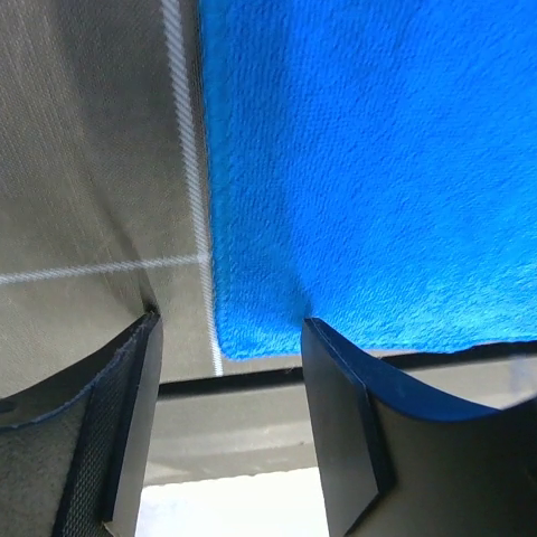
How far forward is the blue towel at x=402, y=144, measured from the fingertips along where the gripper points (centimeters)? No need to be exact.
1cm
Relative to where the hand is now, is the blue towel left or right?
A) left
B) right
B
